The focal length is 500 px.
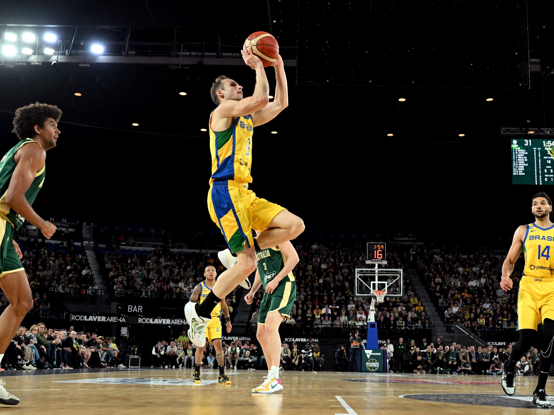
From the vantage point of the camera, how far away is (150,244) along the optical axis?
26.9 meters

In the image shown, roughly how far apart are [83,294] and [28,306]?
17.5 metres

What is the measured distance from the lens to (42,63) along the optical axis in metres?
14.4

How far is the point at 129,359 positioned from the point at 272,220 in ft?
45.0

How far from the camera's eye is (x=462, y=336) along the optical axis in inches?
756

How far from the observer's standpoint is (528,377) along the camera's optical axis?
46.6ft

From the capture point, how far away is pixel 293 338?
64.2 feet

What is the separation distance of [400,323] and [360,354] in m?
3.32

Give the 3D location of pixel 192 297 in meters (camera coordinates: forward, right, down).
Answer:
(7.96, -1.35, 1.44)

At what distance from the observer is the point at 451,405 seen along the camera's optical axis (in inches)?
157

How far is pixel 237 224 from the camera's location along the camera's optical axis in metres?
4.26

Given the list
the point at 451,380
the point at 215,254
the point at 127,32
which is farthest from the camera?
the point at 215,254

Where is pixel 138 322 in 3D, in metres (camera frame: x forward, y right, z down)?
(20.14, -5.61, 4.67)

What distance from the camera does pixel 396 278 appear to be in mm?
20234

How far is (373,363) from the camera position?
16.6 metres

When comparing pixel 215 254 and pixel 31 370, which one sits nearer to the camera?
pixel 31 370

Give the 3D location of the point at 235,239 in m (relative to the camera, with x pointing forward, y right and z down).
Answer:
(4.27, -0.36, 0.27)

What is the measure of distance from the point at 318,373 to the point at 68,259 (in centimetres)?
1363

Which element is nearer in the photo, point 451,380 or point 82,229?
point 451,380

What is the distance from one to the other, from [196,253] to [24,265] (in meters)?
8.05

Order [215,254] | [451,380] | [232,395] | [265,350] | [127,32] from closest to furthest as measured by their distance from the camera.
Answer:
1. [232,395]
2. [265,350]
3. [451,380]
4. [127,32]
5. [215,254]

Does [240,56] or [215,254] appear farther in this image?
[215,254]

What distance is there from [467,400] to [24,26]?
1371cm
